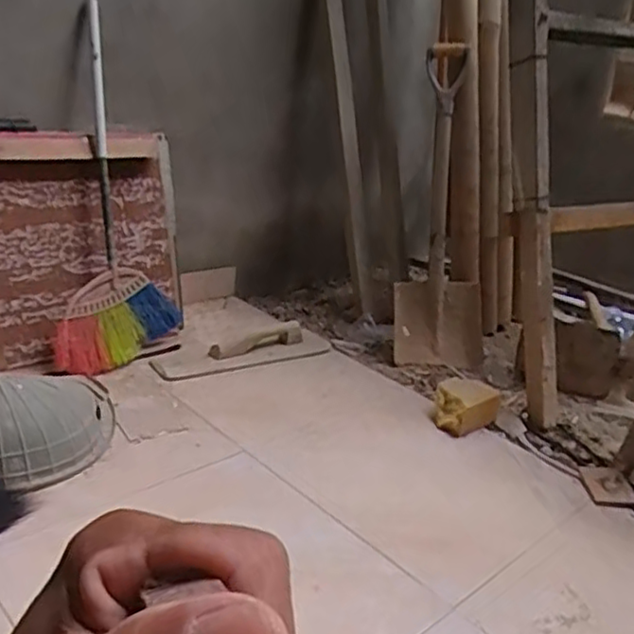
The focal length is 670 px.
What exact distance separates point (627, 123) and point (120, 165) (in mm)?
1754

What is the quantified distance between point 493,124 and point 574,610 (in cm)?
141.8

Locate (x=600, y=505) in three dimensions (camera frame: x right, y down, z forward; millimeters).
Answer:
(523, 348, 1237)

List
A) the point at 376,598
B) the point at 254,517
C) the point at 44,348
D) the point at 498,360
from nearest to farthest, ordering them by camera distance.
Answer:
the point at 376,598 < the point at 254,517 < the point at 44,348 < the point at 498,360

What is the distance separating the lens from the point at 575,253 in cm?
200.9

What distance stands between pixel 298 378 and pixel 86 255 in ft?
1.897

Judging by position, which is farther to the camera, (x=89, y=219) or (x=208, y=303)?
(x=208, y=303)

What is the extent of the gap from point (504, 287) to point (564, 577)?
107.8cm

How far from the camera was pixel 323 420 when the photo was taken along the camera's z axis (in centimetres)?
142.3

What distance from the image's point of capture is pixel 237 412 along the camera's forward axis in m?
1.407

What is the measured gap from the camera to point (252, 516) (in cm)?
105.2

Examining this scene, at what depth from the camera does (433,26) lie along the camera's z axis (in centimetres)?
268.2

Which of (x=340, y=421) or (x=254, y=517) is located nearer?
(x=254, y=517)

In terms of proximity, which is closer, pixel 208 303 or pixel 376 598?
pixel 376 598

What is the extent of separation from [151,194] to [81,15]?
0.693 metres

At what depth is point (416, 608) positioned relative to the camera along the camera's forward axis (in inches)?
37.33

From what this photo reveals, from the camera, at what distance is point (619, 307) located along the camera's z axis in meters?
2.119

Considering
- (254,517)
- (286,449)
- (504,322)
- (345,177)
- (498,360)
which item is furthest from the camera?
(345,177)

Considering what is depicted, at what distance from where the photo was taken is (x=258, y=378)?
1.566 meters

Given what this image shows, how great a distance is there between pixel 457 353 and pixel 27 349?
105.0cm

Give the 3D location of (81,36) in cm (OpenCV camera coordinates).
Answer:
(-73.9, -88.2, 210.8)

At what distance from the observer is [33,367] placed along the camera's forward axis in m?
1.470

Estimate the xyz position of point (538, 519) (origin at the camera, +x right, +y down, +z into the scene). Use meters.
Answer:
(0.392, 0.358, 1.184)
